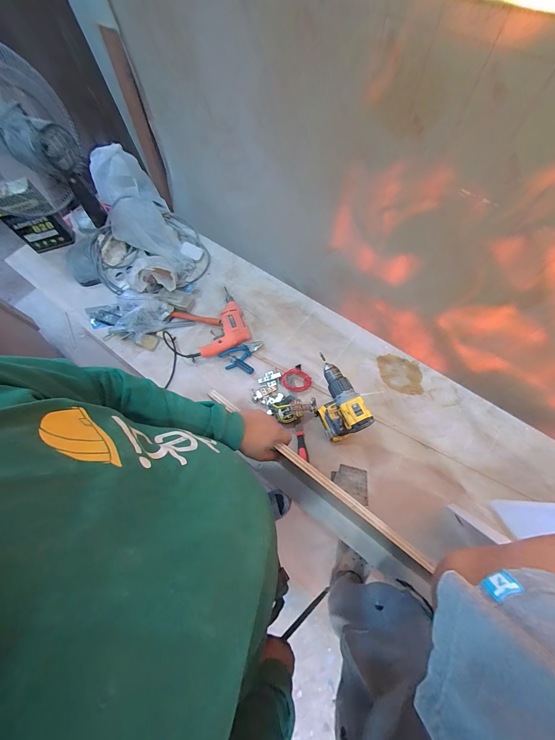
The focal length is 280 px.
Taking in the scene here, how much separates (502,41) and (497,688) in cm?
76.3

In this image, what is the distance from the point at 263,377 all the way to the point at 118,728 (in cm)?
81.1

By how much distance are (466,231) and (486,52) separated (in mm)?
296

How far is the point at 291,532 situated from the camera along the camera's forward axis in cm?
114.2

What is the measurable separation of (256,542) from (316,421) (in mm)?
594

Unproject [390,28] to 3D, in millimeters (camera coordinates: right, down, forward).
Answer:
(197, -591, 486)

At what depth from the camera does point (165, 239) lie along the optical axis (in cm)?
111.9

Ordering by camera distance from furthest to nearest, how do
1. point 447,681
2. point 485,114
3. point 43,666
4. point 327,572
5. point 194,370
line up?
1. point 327,572
2. point 194,370
3. point 485,114
4. point 447,681
5. point 43,666

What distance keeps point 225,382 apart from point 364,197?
0.698 m

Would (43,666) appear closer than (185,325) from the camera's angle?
Yes

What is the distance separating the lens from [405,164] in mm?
642

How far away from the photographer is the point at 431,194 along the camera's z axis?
635 millimetres

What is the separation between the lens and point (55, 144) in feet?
2.608

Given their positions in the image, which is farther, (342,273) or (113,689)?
(342,273)

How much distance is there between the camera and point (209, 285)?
1095mm

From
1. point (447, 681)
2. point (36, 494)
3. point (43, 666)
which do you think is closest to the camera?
point (43, 666)

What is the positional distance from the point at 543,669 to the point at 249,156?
1386mm

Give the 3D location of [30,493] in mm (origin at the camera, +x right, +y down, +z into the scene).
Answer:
(-149, 74, 169)

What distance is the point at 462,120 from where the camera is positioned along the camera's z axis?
1.680 feet

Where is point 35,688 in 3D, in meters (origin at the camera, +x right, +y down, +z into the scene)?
(-0.109, 0.143, 0.126)

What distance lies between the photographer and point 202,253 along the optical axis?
1.168 meters

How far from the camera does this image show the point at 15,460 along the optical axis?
17.5 centimetres

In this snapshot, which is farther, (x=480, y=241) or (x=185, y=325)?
(x=185, y=325)
